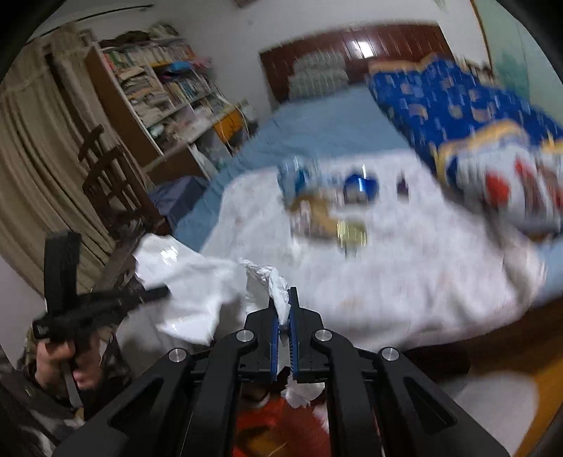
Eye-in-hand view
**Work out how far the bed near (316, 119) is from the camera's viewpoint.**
101.3cm.

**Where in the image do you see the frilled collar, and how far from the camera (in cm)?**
Not visible.

